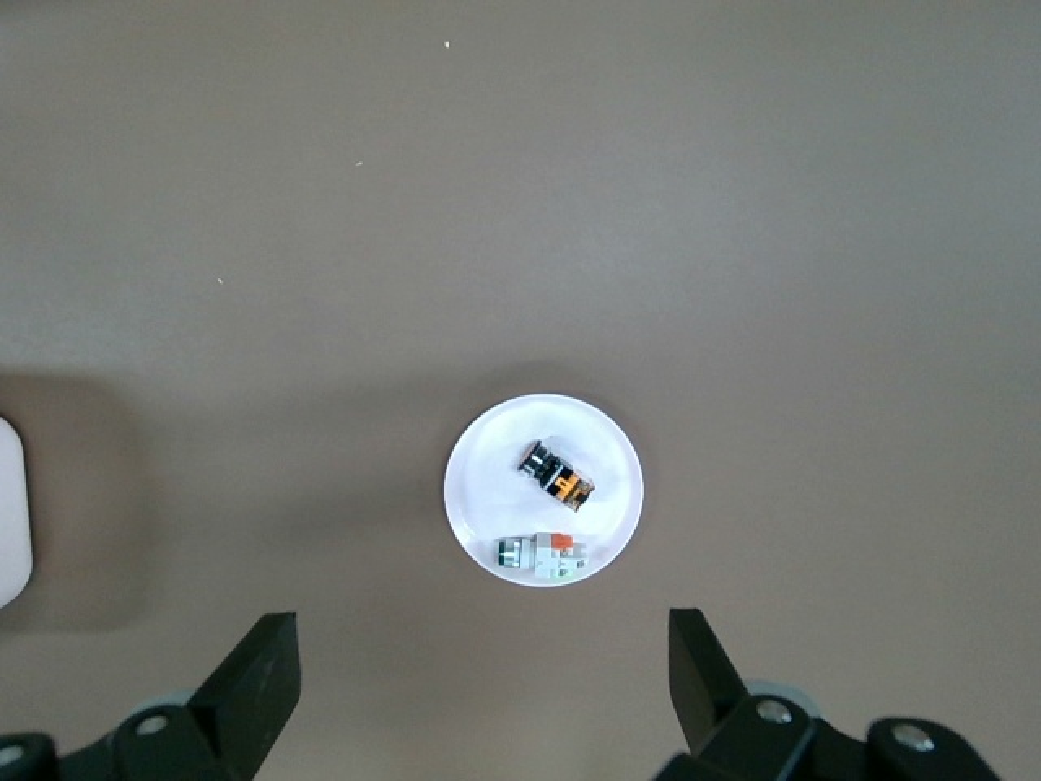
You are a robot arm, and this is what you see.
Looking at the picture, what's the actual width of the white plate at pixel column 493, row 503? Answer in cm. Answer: About 18.8 centimeters across.
